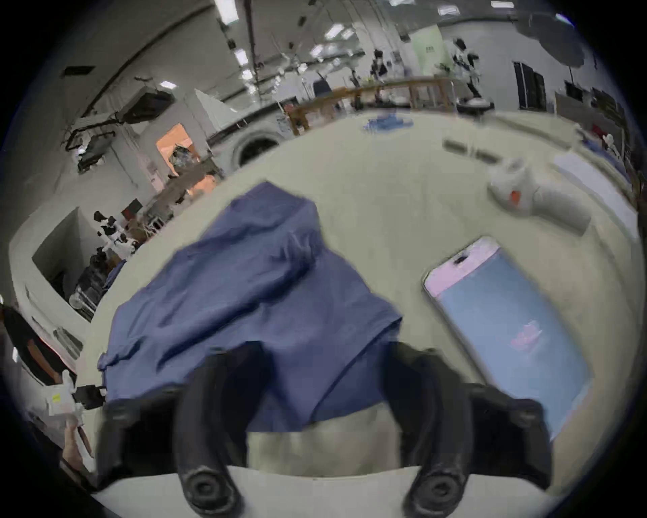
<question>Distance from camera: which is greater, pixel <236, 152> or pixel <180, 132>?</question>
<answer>Pixel <180, 132></answer>
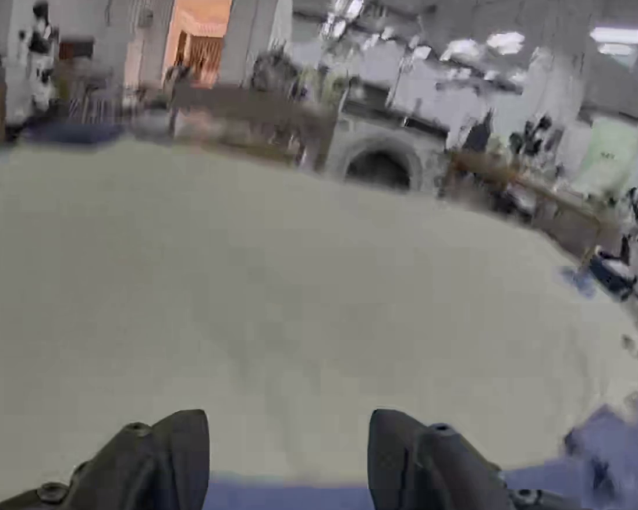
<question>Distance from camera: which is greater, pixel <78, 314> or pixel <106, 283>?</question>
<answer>Pixel <106, 283></answer>
